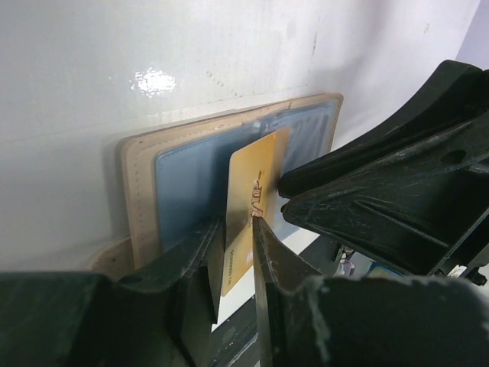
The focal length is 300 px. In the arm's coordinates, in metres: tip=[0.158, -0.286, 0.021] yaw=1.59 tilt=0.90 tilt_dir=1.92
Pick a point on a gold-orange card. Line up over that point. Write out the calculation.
Gold-orange card: pixel (255, 166)
Where the gripper would land: (238, 218)
Offset right in the picture ≈ 0.014 m
Offset up in the picture ≈ 0.024 m
Picture right, in the arm's axes = (cos(yaw), sin(yaw)) = (cos(1.59), sin(1.59)) = (-0.019, 1.000)
Picture up, in the arm's axes = (-sin(yaw), cos(yaw)) = (-1.000, -0.019)
Move = offset right × picture right + offset up × picture up = 0.014 × (-0.019, 1.000) + 0.024 × (-1.000, -0.019) = (-0.024, 0.014) m
New position = tip + move = (0.158, -0.286) + (-0.024, 0.014) = (0.134, -0.272) m
Distance to move = √((-0.024)² + 0.014²) = 0.028 m
Lined up before the move (within 0.02 m)? 0.028 ≥ 0.02, so no
